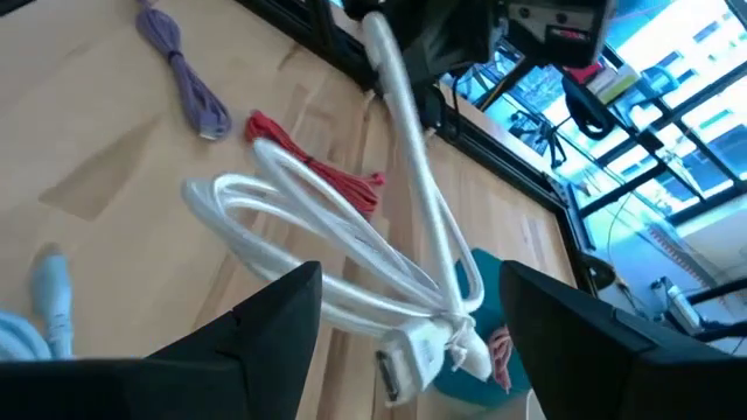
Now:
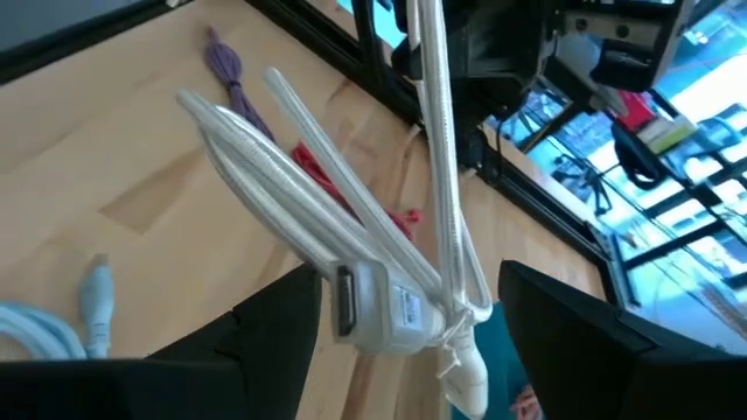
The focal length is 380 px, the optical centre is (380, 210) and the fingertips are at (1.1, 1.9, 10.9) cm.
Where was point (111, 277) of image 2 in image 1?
[66, 265]
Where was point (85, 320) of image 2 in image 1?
[43, 312]
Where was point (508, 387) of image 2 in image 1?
[482, 331]
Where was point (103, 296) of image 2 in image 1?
[59, 287]
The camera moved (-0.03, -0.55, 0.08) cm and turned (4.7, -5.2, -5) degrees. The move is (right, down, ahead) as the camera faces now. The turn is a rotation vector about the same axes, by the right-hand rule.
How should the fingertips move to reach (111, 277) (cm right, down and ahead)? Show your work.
Same point in image 1: (66, 265)
Lens distortion: small
With the camera's turn undone = (66, 265) rotated by (-4.7, 5.2, 5) degrees = (112, 268)
Parallax in y = 268 - 277 = -9 px, too small to triangulate
Depth ≈ 23.1 cm
Right of the camera ≈ -16.6 cm
Down from the camera ≈ 4.1 cm
Offset = (right, down, depth) - fingertips = (-16.6, 4.1, 23.1) - (1.1, 1.9, 10.9) = (-17.7, 2.2, 12.2) cm
Between the fingers? no
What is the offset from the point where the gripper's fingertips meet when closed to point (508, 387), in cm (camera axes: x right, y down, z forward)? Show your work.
Same point in image 1: (482, 331)
Lens distortion: small
With the camera's turn undone = (482, 331) rotated by (-4.7, 5.2, 5) degrees = (511, 381)
Parallax in y = 381 - 387 = -6 px, too small to triangulate
Depth ≈ 28.7 cm
Right of the camera = (x - centre x) × depth / focal length = (508 - 380) × 28.7 / 380 = 9.7 cm
Down from the camera = (y - centre y) × depth / focal length = (387 - 210) × 28.7 / 380 = 13.4 cm
Offset = (right, down, depth) - fingertips = (9.7, 13.4, 28.7) - (1.1, 1.9, 10.9) = (8.6, 11.5, 17.8) cm
Between the fingers? no
